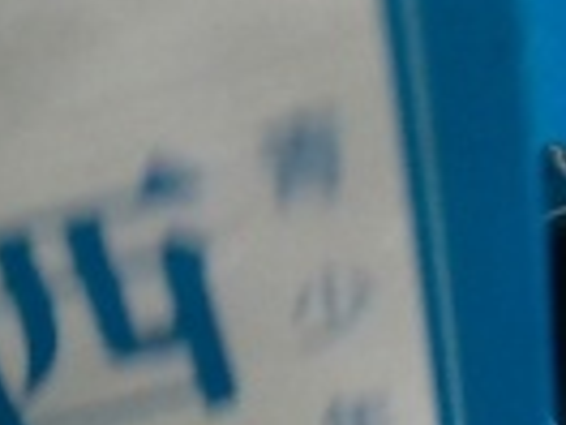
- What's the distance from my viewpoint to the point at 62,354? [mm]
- Looks like 55 mm.
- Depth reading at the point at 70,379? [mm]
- Depth: 56 mm.
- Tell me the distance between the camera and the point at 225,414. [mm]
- Roughly 60 mm from the viewpoint.
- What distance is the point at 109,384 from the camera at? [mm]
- Estimated at 57 mm.
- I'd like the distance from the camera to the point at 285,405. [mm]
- I'd estimate 61 mm.
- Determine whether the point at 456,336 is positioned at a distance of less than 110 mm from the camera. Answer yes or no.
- Yes
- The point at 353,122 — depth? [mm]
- The depth is 52 mm.
